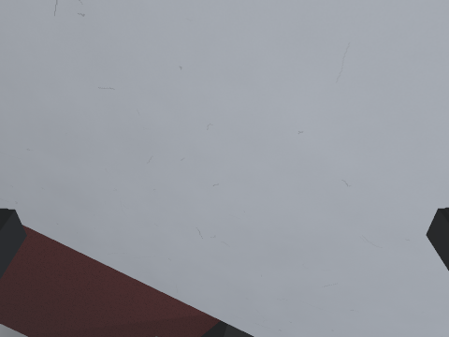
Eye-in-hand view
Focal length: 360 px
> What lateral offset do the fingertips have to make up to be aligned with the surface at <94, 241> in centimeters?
left: 11.4
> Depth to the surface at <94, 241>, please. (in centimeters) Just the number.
31.4
